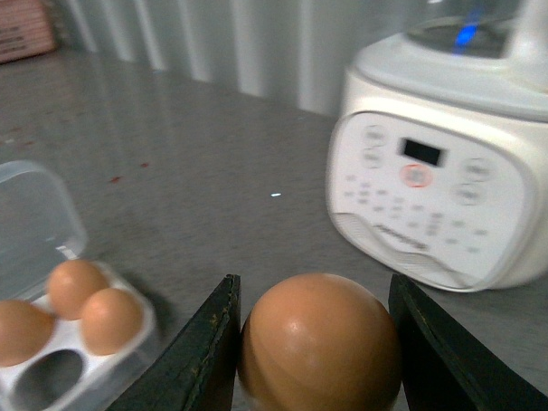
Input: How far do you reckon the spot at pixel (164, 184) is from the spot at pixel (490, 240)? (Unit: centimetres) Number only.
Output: 37.9
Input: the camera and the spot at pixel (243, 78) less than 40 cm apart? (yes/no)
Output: no
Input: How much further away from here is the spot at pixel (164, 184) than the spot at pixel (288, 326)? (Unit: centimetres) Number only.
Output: 39.7
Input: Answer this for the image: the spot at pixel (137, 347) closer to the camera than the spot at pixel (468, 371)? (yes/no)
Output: no
